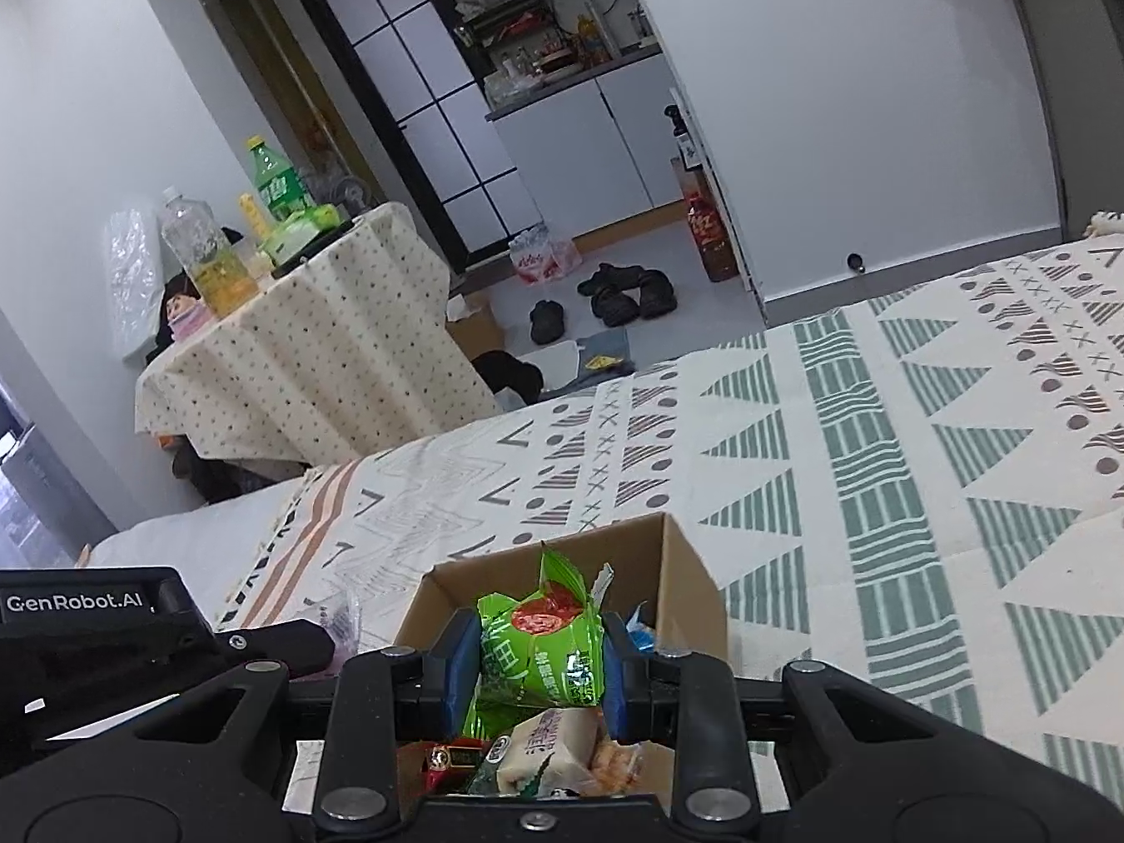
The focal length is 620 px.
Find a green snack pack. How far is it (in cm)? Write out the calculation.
Pixel: (541, 641)
Edges: (482, 628), (601, 626)
Apparent span = √((601 − 482)² + (628 − 626)²) = 119 px
Actual span ≈ 2.5 cm
Distance from the camera = focal length × actual span / apparent span = 620 × 2.5 / 119 = 13.0 cm
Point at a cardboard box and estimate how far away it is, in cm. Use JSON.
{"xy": [629, 548], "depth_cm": 30.8}
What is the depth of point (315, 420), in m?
0.862
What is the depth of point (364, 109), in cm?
282.2
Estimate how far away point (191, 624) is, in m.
0.124
